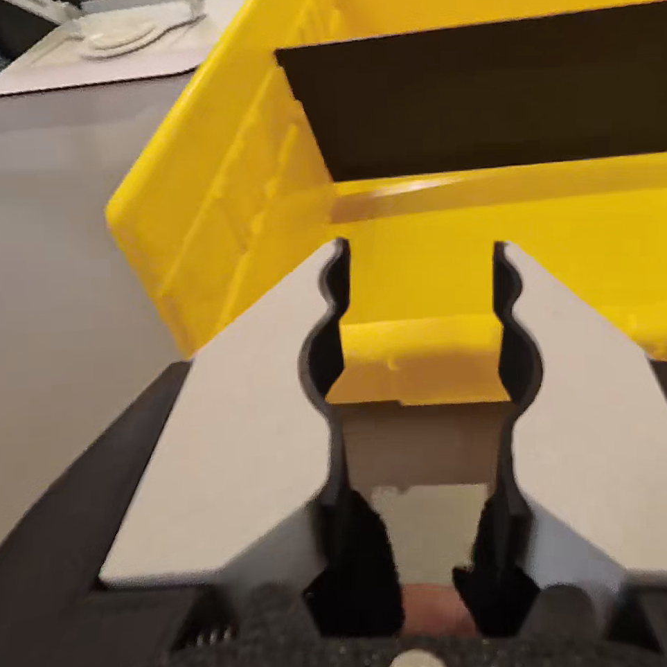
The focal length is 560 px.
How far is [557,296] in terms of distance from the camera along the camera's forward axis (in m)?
0.10

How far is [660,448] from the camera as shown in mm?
71

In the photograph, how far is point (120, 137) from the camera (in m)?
0.43

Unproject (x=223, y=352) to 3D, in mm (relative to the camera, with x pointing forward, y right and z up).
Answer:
(100, -17, -3)

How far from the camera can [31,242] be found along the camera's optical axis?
36.5 cm

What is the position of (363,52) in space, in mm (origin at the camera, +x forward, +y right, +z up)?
(240, 16, 125)

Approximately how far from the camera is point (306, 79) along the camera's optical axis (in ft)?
0.84

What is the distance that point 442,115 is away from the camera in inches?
10.17

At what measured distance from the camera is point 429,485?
0.19 metres

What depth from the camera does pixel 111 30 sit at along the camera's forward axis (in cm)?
56.4

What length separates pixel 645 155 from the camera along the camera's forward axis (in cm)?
25.3

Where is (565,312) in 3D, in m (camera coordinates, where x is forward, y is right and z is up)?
(0.098, 0.044, 0.004)
